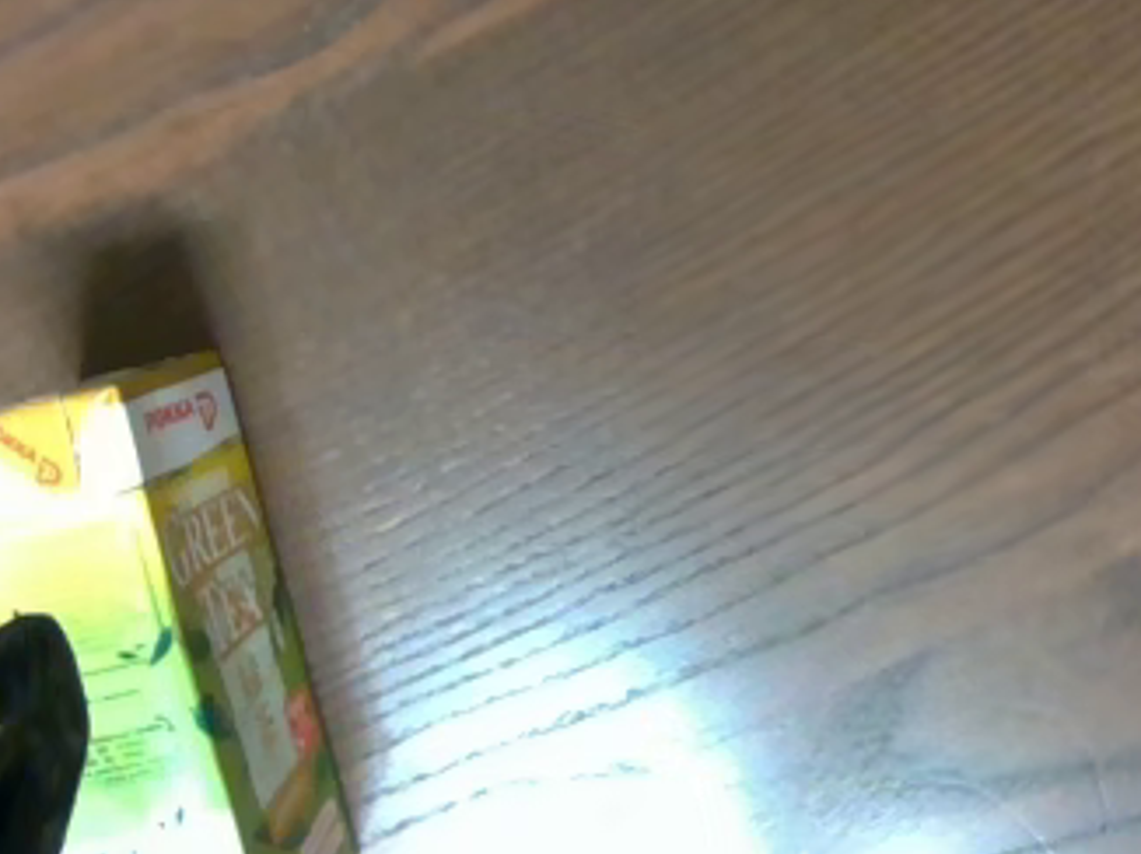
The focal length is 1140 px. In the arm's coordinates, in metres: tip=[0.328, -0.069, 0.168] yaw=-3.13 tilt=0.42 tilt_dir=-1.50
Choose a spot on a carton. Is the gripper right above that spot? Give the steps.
Carton: at (99, 477)
Where the gripper would land: (651, 424)
Gap right in the picture ≈ -0.106 m
Gap up in the picture ≈ -0.005 m
Picture right, in the arm's axes = (cos(yaw), sin(yaw)) = (cos(-3.13), sin(-3.13)) = (-1.000, -0.012)
Picture up, in the arm's axes = (-sin(yaw), cos(yaw)) = (0.012, -1.000)
Move = gap right × picture right + gap up × picture up = -0.106 × (-1.000, -0.012) + (-0.005) × (0.012, -1.000) = (0.106, 0.006) m
New position = tip + move = (0.328, -0.069) + (0.106, 0.006) = (0.434, -0.063) m
Distance to move = √(0.106² + 0.006²) = 0.106 m
Lined up (within 0.02 m)? 0.106 ≥ 0.02, so no
